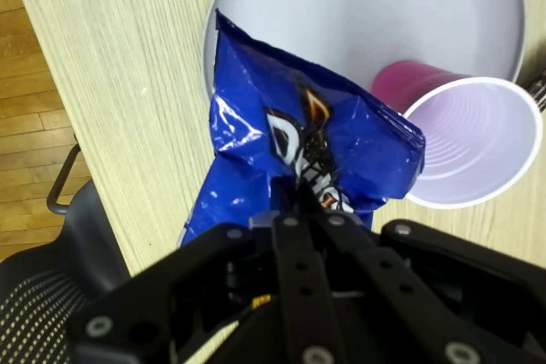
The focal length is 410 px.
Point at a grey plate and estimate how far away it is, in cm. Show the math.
Location: (359, 17)
Edges: (204, 31), (524, 18)
Apparent size = √((524 - 204)² + (31 - 18)²) = 320 px
Physical size ≈ 26.0 cm
Depth = focal length · physical size / apparent size = 410 · 26.0 / 320 = 33.3 cm
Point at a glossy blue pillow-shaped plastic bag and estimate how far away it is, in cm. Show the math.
Location: (305, 130)
Edges: (210, 129), (423, 164)
Apparent size = √((423 - 210)² + (164 - 129)²) = 216 px
Physical size ≈ 8.5 cm
Depth = focal length · physical size / apparent size = 410 · 8.5 / 216 = 16.1 cm
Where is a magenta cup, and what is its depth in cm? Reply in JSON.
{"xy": [475, 114], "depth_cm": 28.4}
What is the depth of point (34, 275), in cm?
68.5
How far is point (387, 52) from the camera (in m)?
0.353
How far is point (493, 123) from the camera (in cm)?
27.1
